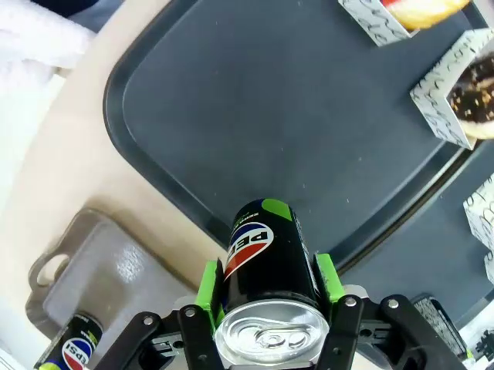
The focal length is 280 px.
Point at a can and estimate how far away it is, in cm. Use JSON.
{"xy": [273, 324], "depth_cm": 9.8}
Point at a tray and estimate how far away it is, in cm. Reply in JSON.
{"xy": [239, 102], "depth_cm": 21.3}
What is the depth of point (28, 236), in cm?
27.1
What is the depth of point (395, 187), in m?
0.23
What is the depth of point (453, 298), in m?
0.28
